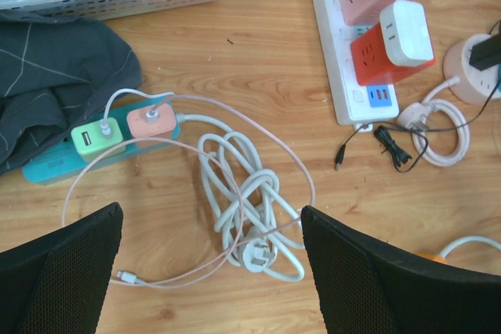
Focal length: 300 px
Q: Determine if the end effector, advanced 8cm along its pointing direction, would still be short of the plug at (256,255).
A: no
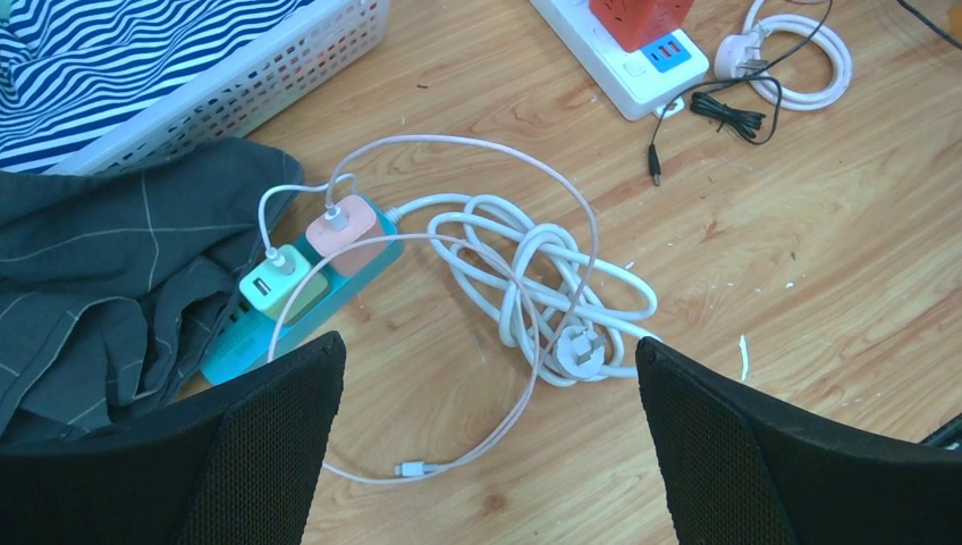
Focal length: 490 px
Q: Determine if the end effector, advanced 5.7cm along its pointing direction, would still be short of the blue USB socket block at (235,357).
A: yes
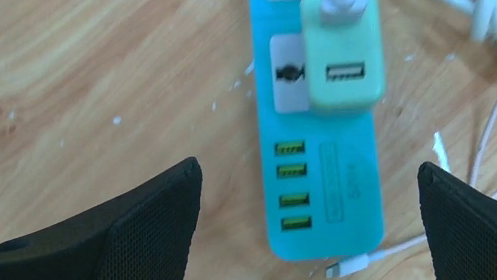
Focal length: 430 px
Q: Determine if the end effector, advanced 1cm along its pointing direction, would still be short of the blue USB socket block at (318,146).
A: yes
